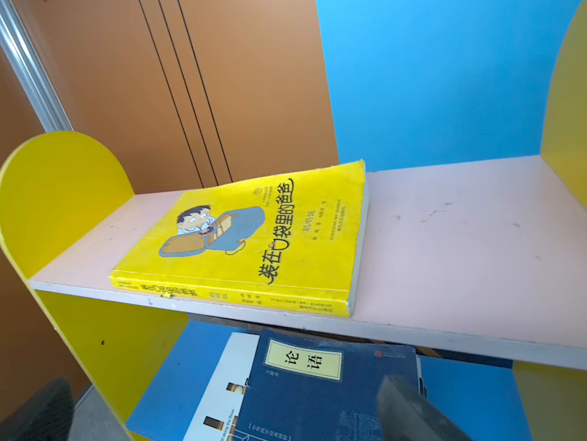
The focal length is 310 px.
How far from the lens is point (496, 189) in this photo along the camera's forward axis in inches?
11.45

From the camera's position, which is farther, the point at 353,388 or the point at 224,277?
the point at 353,388

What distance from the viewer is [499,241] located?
23.9 cm

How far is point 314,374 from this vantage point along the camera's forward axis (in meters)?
0.391

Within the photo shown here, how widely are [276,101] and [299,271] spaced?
0.349 metres

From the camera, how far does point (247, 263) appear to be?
0.776ft

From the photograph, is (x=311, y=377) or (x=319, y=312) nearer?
(x=319, y=312)

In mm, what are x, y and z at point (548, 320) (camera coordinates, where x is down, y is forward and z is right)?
(45, 185, 120)

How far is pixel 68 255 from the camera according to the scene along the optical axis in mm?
342

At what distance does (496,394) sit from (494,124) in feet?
0.977

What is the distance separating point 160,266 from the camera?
9.94 inches

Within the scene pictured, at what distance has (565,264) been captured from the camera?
214 millimetres

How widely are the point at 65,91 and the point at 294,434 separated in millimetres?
746

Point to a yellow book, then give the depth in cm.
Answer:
[247, 241], 25.8 cm

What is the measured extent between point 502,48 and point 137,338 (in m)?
0.599

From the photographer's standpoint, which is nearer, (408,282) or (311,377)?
(408,282)

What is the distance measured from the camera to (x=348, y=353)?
1.305 ft

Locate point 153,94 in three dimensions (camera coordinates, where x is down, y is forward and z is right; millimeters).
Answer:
(-225, 551, -266)
